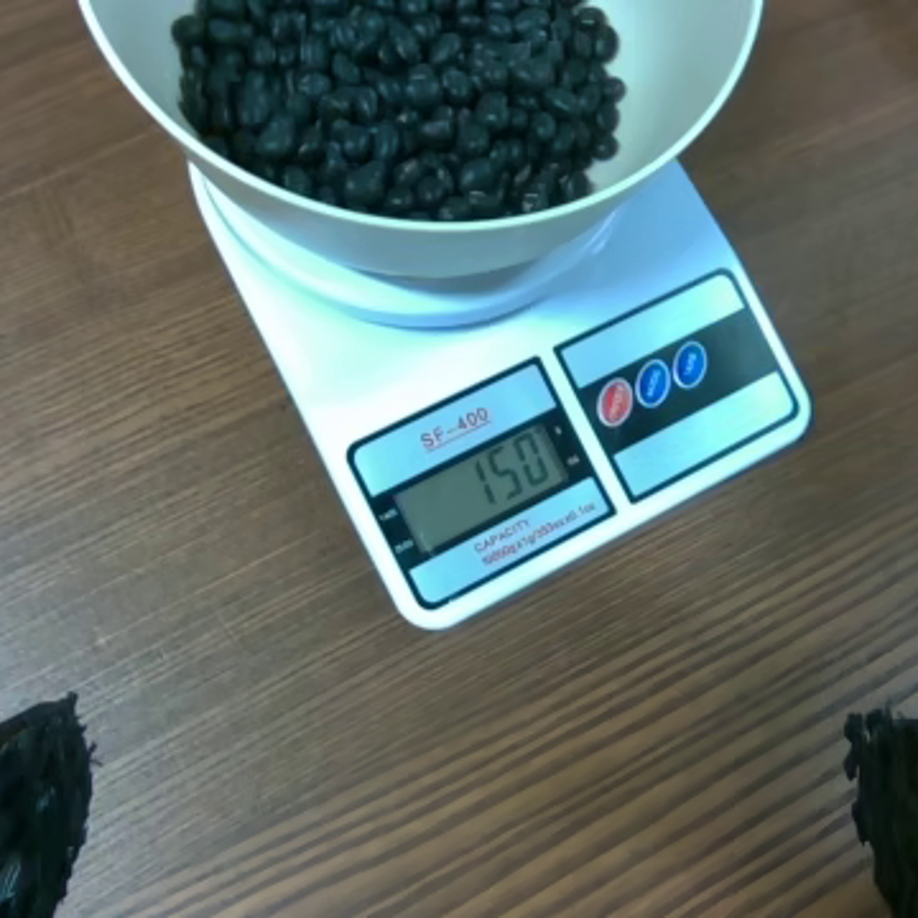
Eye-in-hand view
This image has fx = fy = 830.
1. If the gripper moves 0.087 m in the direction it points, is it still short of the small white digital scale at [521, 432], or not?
Yep
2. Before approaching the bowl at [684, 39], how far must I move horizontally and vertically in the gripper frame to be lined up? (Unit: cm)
5.5 cm right, then 7.7 cm up
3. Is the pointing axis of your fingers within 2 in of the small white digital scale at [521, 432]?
Yep
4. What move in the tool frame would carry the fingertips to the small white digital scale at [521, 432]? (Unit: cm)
0.9 cm right, then 3.3 cm down, then 16.4 cm forward
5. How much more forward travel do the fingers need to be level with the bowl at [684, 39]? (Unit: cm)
19.2 cm
